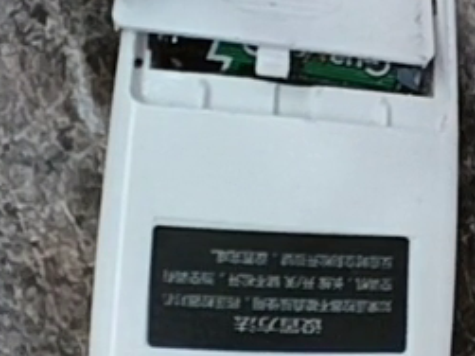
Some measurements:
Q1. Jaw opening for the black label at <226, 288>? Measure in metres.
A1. I'd put it at 0.016 m.

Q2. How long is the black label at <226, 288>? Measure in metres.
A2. I'd say 0.036 m.

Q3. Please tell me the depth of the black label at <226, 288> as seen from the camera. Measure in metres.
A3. 0.088 m.

